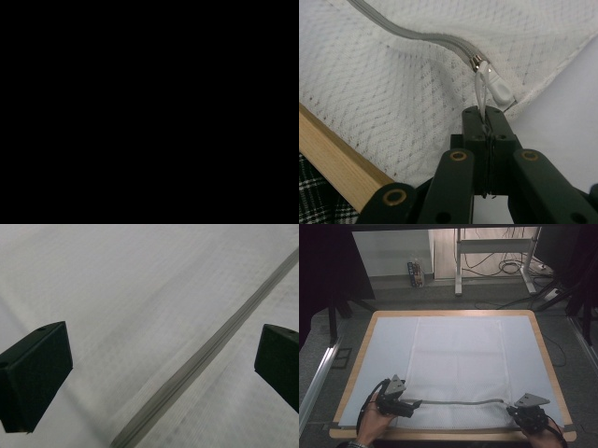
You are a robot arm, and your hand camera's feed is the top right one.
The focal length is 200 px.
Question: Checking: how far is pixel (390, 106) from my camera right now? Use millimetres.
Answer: Around 150 millimetres.

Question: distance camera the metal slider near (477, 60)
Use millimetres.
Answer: 136 millimetres, roughly.

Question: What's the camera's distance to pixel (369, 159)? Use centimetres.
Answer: Looks like 14 centimetres.

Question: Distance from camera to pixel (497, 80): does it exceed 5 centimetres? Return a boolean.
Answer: true

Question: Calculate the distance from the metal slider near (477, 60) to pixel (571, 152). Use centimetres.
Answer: That's roughly 9 centimetres.

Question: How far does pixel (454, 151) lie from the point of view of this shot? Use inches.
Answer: I'd say 3 inches.

